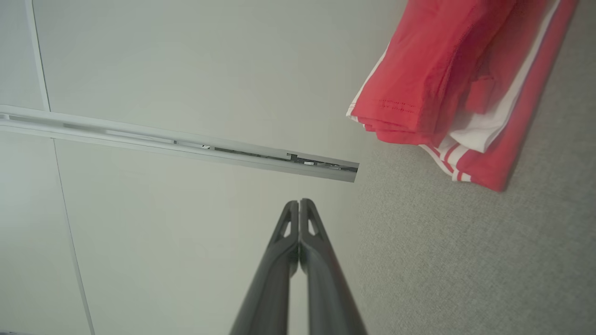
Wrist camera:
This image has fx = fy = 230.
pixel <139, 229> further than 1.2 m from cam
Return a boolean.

False

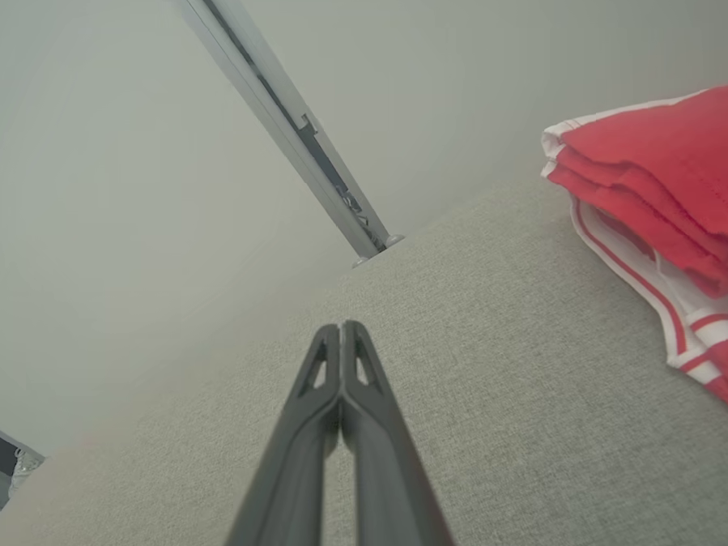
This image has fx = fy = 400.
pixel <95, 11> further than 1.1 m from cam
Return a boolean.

False

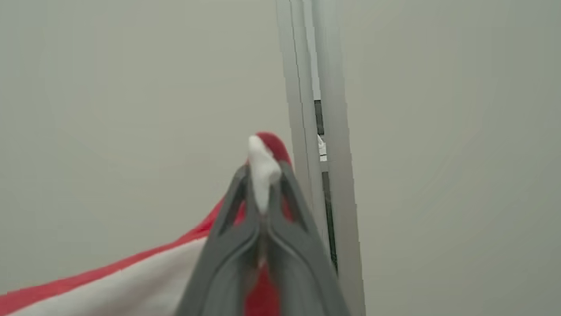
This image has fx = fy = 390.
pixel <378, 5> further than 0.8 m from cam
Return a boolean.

False

